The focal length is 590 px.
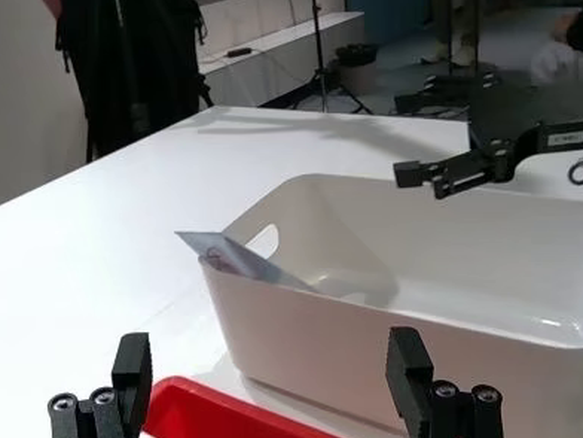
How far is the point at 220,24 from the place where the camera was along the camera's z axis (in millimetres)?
3321

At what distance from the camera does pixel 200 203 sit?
843 mm

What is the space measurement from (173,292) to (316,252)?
0.544 feet

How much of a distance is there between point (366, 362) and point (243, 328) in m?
0.102

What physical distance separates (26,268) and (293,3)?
3377 millimetres

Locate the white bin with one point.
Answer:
(426, 329)

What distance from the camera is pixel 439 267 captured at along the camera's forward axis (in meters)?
0.552

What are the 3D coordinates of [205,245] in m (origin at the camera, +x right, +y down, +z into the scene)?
(-0.067, 0.020, 0.456)

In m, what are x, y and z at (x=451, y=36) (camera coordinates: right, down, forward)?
(0.940, -1.079, 3.501)

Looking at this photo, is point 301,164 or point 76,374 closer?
point 76,374

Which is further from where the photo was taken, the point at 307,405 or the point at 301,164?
the point at 301,164

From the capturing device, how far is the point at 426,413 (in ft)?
0.535

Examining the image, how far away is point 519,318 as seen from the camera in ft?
1.718

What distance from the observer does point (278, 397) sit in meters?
0.464

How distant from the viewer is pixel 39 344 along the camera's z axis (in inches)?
22.63

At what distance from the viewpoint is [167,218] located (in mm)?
804

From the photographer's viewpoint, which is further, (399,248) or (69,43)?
(69,43)

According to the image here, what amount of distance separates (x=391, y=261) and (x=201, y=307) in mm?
199
